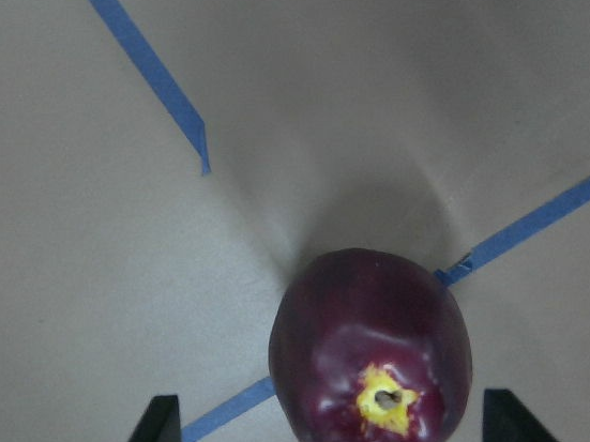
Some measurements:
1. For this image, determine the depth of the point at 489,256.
22.1 cm
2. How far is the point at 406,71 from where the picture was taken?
20.4 cm
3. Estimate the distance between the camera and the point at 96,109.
21.0 cm
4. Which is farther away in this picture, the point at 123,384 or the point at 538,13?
The point at 123,384
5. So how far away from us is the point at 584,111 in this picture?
20.6 cm
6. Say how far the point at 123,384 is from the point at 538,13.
24.6 cm
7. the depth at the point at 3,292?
23.1 cm
